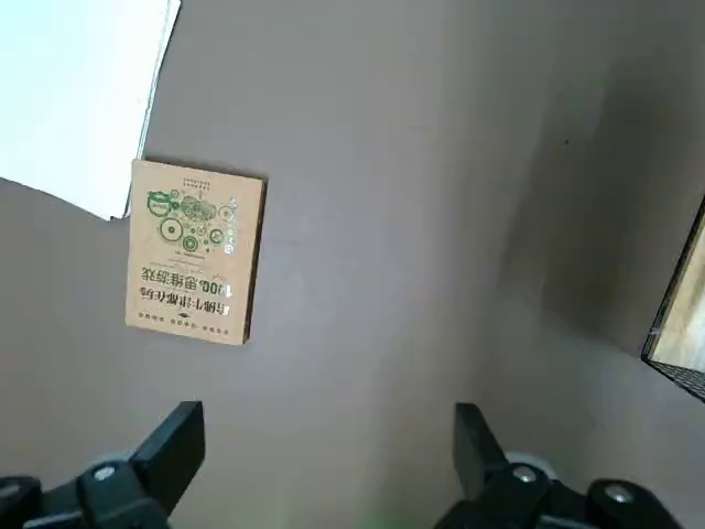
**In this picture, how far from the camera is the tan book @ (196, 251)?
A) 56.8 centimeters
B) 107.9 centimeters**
A) 56.8 centimeters

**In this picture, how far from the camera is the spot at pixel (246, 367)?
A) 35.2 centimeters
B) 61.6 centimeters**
B) 61.6 centimeters

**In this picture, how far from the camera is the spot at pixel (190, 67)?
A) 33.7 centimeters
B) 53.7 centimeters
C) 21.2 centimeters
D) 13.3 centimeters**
B) 53.7 centimeters

